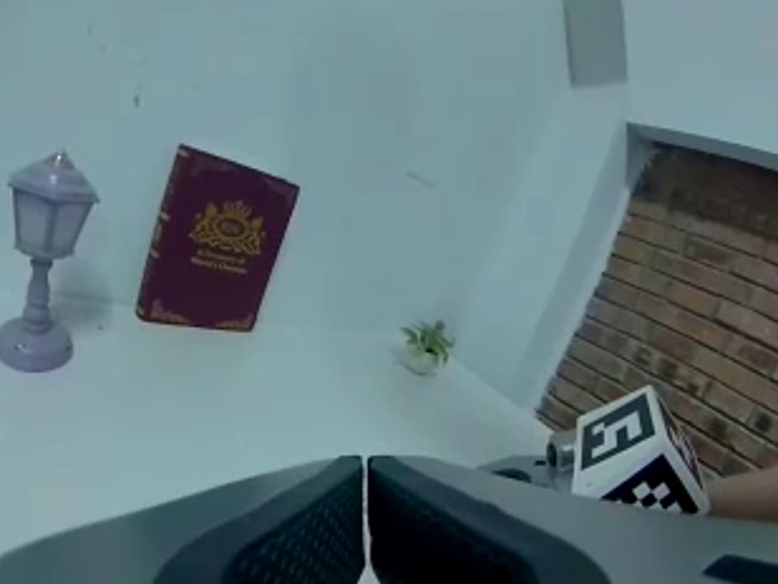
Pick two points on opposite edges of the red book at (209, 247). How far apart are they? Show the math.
Physical size ≈ 16.3 cm
Edge pixels: (154, 229), (273, 269)
Size in the image = √((273 − 154)² + (269 − 229)²) = 126 px
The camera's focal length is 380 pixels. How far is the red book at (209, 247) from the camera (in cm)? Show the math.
Depth = focal length × physical size / size in the image = 380 × 16.3 / 126 = 49.2 cm
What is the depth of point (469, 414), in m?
0.547
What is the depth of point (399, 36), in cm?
53.5
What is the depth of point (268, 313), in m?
0.586
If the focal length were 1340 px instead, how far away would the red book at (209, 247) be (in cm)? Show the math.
Depth = focal length × physical size / size in the image = 1340 × 16.3 / 126 = 173.3 cm
